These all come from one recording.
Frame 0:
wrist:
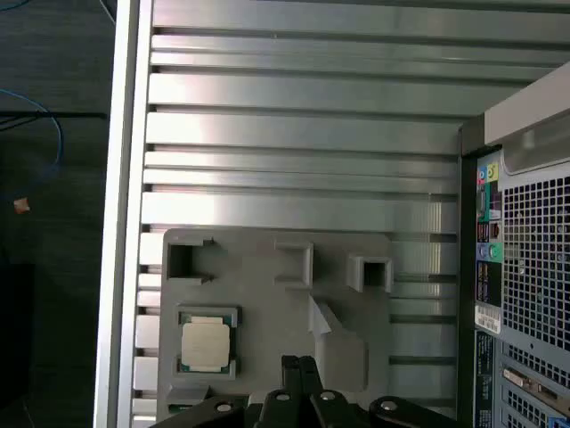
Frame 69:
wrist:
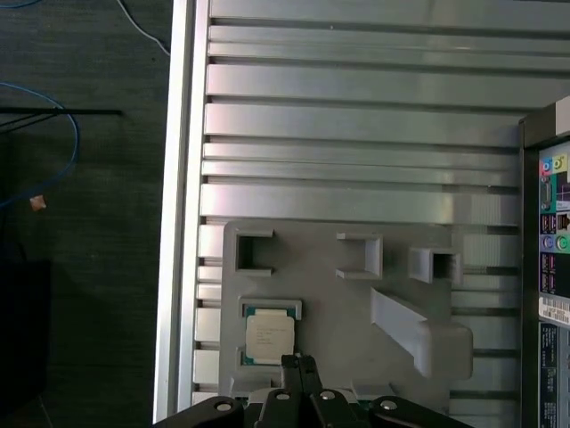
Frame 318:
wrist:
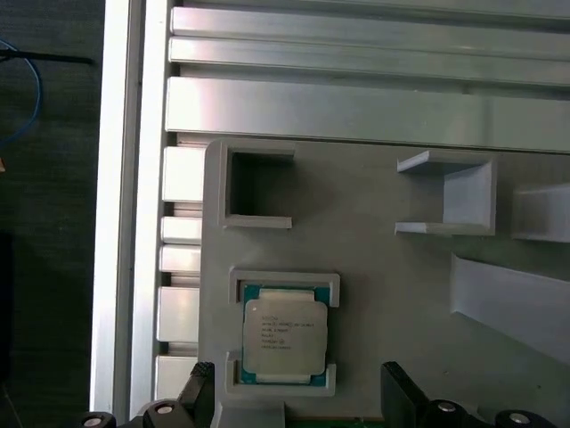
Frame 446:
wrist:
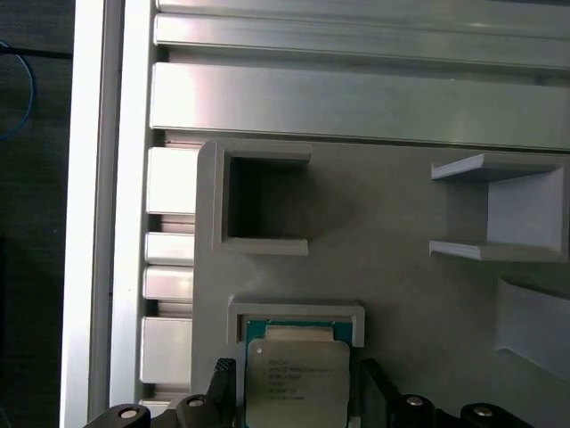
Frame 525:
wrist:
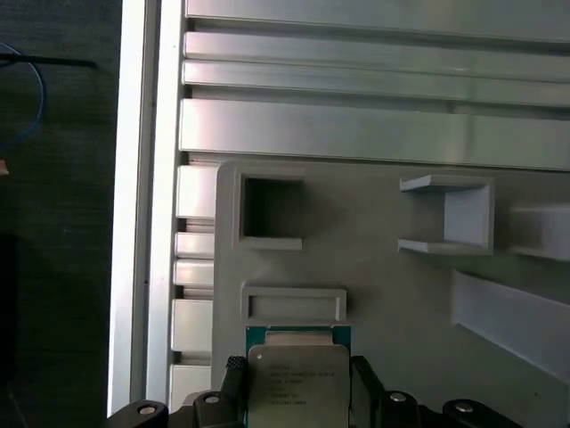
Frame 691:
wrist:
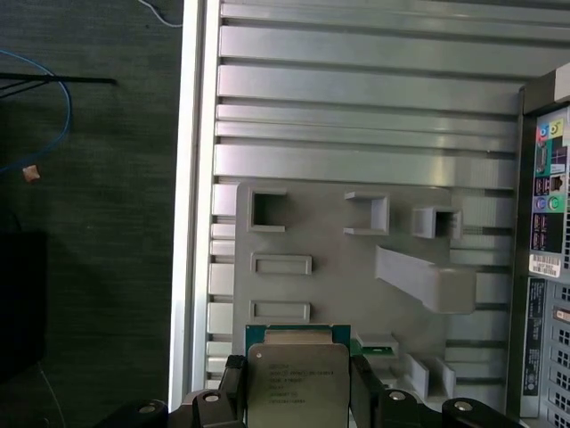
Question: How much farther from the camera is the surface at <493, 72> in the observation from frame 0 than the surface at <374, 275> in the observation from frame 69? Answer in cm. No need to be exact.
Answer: 5

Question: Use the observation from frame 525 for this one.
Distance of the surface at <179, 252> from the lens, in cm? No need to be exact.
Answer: 21

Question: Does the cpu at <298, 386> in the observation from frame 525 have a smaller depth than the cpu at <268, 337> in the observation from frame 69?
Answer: Yes

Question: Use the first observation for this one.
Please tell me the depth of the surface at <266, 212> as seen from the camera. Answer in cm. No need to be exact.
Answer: 34

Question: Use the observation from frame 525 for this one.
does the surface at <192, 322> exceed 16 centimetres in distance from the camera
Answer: Yes

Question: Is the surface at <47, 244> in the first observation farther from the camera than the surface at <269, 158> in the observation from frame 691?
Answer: Yes

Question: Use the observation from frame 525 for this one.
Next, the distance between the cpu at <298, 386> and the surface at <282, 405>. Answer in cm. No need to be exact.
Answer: 1

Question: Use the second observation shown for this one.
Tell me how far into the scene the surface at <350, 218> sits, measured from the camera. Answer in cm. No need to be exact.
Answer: 34

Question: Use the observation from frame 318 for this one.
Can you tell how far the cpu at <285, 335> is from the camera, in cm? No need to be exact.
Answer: 18

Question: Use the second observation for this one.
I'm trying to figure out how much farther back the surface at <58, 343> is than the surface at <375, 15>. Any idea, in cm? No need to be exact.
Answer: 81

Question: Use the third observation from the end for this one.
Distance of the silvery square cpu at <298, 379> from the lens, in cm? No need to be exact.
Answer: 14

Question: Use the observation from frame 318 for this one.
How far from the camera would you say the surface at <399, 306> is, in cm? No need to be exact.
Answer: 20

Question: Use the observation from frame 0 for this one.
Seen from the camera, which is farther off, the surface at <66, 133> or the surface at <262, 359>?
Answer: surface at <66, 133>

